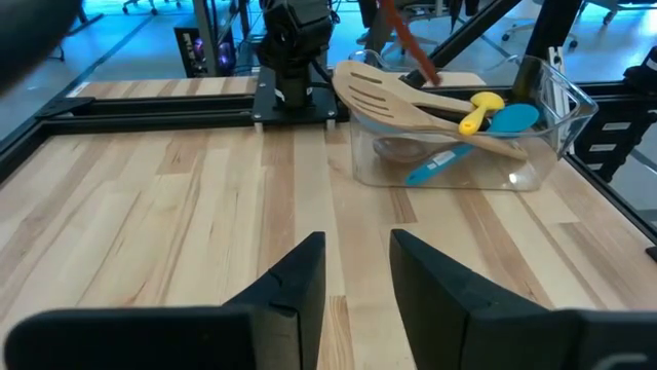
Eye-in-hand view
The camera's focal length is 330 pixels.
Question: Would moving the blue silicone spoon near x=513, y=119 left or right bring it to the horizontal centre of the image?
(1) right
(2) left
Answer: 2

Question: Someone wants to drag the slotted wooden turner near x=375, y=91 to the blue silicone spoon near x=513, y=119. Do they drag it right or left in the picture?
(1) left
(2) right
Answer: 2

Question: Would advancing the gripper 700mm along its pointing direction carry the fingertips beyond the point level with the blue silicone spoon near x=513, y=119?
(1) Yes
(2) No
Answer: 1

